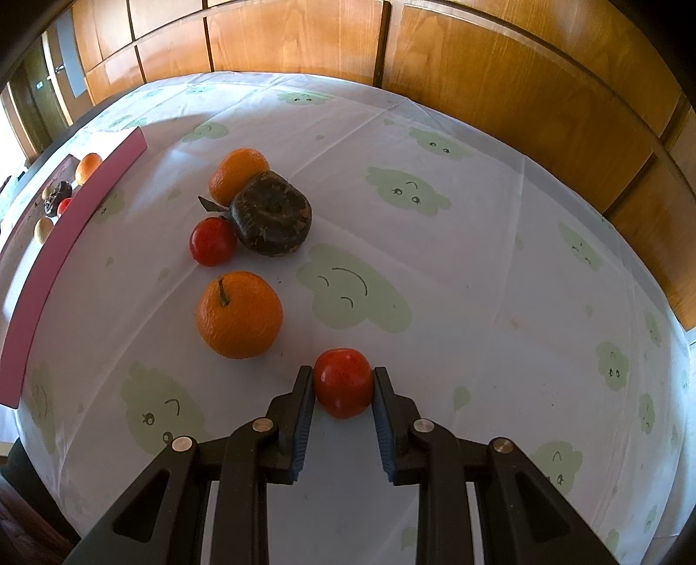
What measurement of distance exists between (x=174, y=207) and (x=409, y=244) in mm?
170

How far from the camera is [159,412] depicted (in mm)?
105

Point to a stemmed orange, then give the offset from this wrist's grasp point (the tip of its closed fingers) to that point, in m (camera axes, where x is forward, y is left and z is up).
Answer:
[239, 313], offset (-0.028, 0.042, 0.033)

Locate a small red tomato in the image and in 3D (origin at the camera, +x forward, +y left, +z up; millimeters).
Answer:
[343, 380], at (104, 0, -31)

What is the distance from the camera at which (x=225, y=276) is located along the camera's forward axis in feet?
0.353

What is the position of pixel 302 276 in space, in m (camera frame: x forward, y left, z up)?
(0.146, 0.022, 0.015)

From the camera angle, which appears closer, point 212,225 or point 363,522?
point 363,522

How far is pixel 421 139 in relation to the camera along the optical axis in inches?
8.64

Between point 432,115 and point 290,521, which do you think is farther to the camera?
point 432,115

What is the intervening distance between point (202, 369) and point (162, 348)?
28 millimetres

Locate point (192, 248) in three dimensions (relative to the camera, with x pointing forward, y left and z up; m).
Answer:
(0.131, 0.084, 0.031)

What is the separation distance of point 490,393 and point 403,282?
8.1 centimetres

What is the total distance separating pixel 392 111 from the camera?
24.1cm

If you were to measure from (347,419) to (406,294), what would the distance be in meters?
0.074

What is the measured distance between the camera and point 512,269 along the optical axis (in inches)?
6.38

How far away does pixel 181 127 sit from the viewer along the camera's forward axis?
8.46 inches

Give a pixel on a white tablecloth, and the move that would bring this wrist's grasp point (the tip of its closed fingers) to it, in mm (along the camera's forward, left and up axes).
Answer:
[457,270], offset (28, -71, 58)

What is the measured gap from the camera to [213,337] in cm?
10.1

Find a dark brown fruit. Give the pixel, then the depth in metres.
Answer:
(272, 217), 0.129 metres

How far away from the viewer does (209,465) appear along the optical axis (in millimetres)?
63

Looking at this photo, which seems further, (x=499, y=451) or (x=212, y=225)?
(x=212, y=225)
